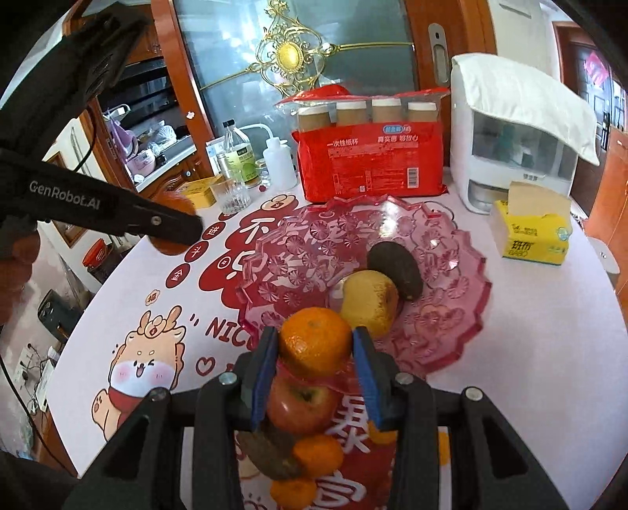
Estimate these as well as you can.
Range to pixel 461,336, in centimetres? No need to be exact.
17 cm.

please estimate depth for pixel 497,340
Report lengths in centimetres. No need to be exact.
21 cm.

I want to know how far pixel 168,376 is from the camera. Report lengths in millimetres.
263 mm.

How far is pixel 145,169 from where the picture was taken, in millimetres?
1128 mm.

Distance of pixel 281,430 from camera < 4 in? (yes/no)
No.

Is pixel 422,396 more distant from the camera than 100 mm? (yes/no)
No.

